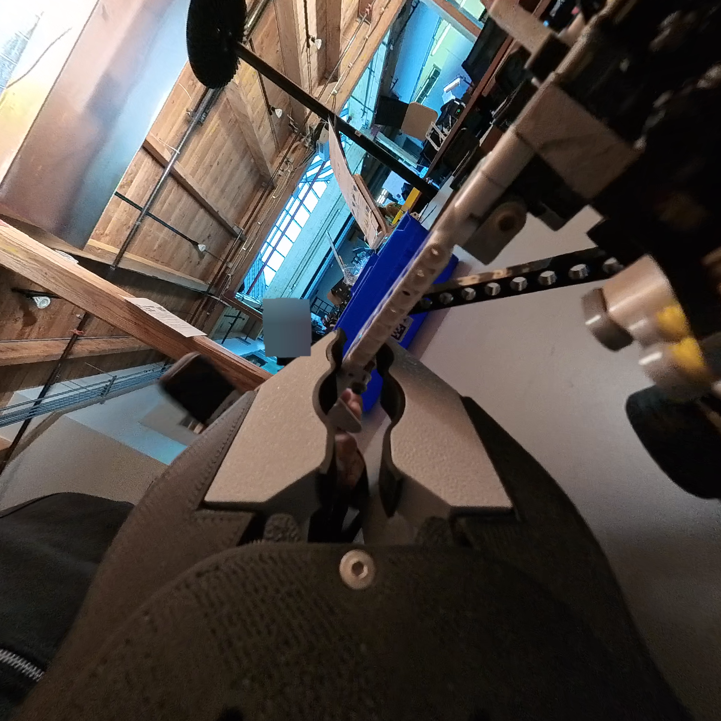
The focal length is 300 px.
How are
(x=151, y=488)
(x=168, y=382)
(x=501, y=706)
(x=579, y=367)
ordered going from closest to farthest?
(x=501, y=706) < (x=151, y=488) < (x=579, y=367) < (x=168, y=382)

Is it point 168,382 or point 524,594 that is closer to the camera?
point 524,594

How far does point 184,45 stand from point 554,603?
9.747 feet

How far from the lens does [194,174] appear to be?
13.545 feet

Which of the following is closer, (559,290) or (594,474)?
(594,474)

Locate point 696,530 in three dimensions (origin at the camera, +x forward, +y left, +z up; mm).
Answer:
(83, -93, -47)

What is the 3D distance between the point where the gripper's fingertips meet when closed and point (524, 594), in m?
0.120

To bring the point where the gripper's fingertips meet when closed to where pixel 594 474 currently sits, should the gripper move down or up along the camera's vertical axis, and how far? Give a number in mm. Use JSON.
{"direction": "down", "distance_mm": 58}

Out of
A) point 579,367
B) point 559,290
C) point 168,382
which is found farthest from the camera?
point 168,382

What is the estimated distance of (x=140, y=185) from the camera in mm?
3438

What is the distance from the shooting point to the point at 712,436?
0.217ft

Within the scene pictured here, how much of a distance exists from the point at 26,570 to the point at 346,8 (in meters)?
7.316

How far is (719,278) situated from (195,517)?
103 mm

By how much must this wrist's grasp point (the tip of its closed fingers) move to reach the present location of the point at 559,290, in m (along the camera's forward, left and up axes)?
(0.043, -0.129, 0.031)

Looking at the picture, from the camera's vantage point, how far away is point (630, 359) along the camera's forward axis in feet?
0.418

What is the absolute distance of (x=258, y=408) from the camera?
0.088 m

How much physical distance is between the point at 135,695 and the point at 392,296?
9.0 cm

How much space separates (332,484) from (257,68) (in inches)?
77.47

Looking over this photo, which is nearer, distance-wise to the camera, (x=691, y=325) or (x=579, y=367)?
(x=691, y=325)

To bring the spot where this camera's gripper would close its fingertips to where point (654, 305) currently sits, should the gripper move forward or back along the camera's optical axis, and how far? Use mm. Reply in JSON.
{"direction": "back", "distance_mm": 99}

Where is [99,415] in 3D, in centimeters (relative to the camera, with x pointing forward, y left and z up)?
(375.9, 324.1, -68.8)

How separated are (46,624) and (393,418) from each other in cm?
29.2

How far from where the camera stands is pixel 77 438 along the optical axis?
3.408 metres

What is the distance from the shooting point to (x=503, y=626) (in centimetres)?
4.4

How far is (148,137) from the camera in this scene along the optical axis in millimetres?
2927

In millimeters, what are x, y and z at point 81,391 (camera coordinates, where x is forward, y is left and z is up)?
(3728, 3441, -377)

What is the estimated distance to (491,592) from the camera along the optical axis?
0.155ft
